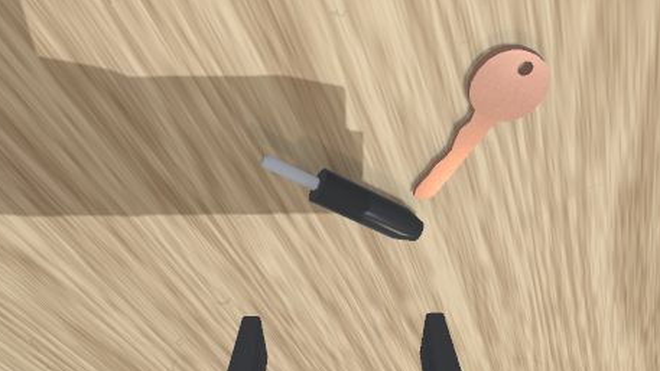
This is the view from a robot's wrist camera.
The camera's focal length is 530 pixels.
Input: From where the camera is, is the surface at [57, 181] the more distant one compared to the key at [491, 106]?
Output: Yes
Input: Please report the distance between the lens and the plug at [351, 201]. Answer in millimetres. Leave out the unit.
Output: 154
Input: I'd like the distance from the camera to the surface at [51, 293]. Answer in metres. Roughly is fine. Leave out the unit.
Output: 0.20
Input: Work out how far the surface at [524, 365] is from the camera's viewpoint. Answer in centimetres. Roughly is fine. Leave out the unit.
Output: 22
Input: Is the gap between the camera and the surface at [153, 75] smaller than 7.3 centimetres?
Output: No
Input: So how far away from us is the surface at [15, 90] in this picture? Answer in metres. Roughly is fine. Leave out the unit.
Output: 0.14
